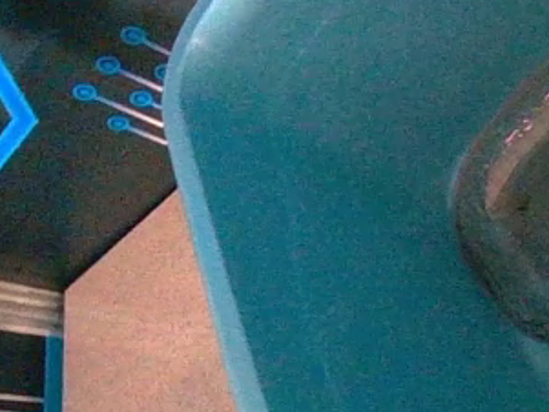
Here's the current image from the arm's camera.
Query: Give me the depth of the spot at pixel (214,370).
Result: 0.569 meters.
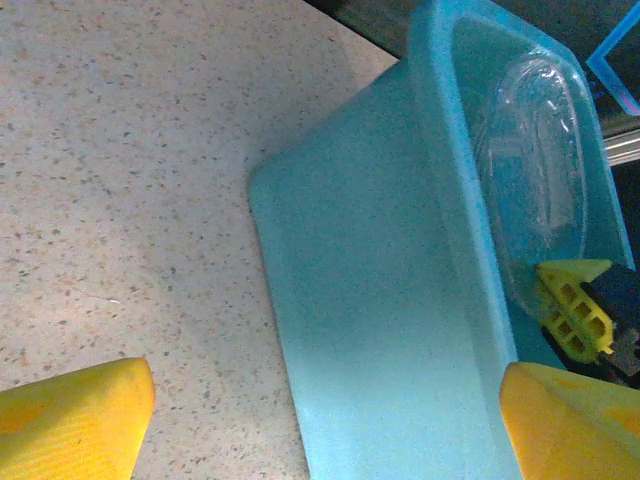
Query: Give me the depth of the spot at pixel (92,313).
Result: 0.218 meters.
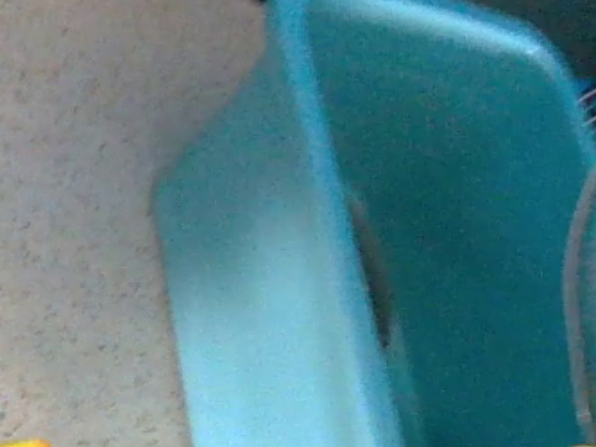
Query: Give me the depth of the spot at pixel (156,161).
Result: 0.451 meters.
